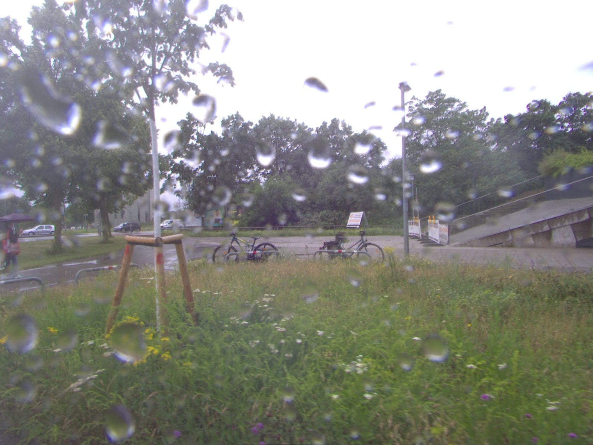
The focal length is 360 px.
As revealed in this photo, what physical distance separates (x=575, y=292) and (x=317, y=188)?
41.5 metres

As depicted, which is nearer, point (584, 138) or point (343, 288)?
point (343, 288)

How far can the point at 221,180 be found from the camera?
48.2 m

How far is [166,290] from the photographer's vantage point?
6134mm

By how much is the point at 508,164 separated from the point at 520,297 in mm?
36992

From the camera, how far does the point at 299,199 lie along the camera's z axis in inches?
1639

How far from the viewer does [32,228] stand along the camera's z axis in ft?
154

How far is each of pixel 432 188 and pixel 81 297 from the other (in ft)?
129

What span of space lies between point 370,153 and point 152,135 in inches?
1795

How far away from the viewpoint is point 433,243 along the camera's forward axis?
1789 centimetres

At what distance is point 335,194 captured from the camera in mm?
41934

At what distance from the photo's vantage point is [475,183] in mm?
37911

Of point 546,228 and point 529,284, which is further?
point 546,228

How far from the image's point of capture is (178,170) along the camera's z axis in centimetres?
5053

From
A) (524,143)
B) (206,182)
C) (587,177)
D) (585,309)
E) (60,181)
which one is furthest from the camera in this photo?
(206,182)

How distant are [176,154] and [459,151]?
3429 centimetres

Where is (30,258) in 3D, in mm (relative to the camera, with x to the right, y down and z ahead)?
(-11547, 1496, 15375)

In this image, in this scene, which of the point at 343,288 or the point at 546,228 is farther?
the point at 546,228

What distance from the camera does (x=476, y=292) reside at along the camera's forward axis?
5220mm

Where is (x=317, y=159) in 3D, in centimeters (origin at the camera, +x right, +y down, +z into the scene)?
(304, -873, 5267)

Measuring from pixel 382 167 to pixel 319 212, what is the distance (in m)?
11.0

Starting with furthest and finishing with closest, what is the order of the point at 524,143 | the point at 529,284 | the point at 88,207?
1. the point at 524,143
2. the point at 88,207
3. the point at 529,284

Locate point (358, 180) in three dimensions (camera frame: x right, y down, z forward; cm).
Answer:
(702, -464, 4179)
